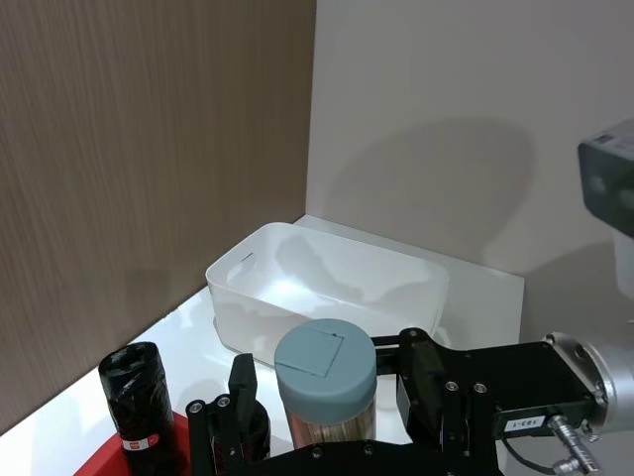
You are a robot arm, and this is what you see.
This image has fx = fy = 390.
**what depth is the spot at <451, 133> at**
About 0.715 metres from the camera.

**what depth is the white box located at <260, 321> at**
About 0.488 metres from the camera.

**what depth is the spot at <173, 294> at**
About 0.612 metres from the camera.

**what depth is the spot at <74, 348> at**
About 0.477 metres from the camera.

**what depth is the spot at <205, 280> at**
About 0.676 metres from the camera.

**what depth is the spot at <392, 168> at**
About 0.795 metres from the camera.

